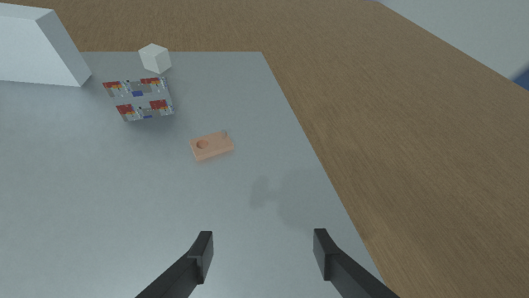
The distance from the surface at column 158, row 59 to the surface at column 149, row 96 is 15.9 centimeters.
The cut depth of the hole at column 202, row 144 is 0.9 centimeters.
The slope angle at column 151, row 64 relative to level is 90°.
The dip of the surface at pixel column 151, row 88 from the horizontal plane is 90°.
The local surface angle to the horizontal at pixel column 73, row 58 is 90°.
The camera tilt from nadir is 39°.
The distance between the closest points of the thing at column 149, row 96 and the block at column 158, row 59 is 1.2 centimeters.
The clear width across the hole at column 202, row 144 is 2.2 centimeters.
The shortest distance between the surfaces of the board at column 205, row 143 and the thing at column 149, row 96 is 9.1 centimeters.
